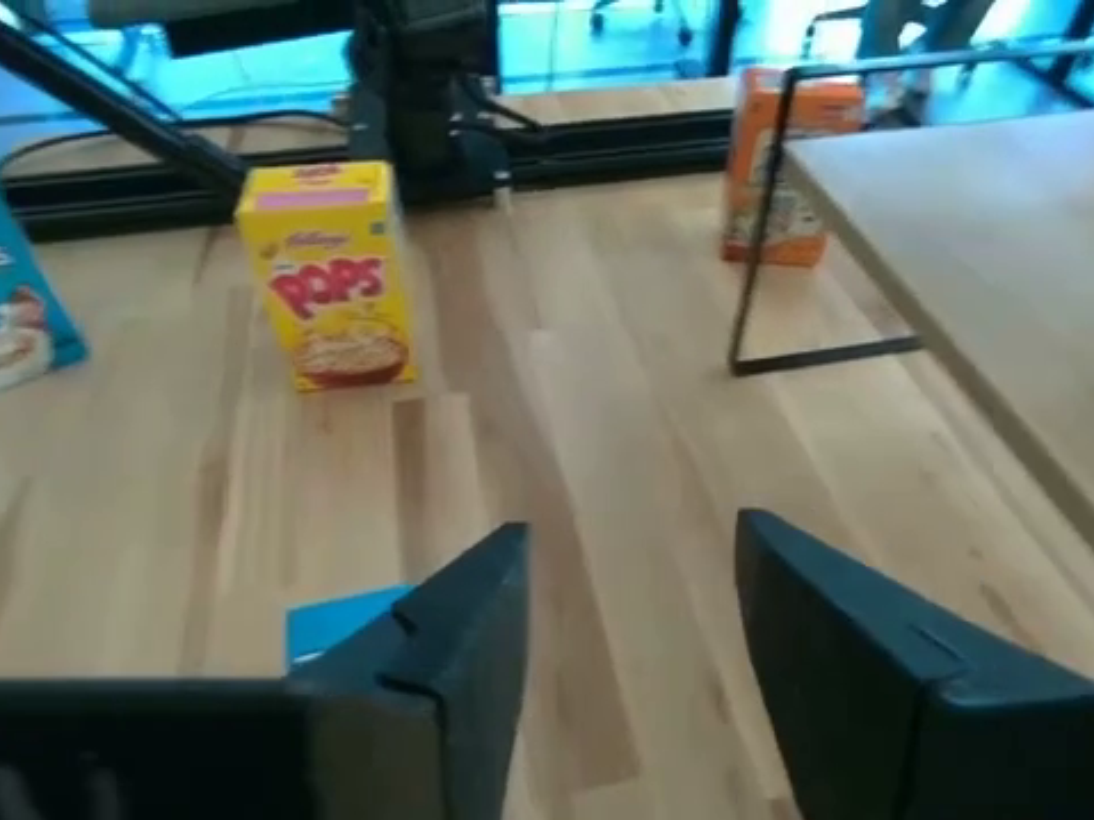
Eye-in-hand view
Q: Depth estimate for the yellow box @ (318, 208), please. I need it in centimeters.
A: 36.0 cm
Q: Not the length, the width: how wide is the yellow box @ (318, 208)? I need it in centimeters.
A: 7.2 cm
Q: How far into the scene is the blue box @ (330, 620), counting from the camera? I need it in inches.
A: 8.0 in
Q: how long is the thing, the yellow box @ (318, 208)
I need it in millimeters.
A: 126 mm
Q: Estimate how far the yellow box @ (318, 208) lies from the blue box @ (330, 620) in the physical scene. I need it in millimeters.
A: 228 mm
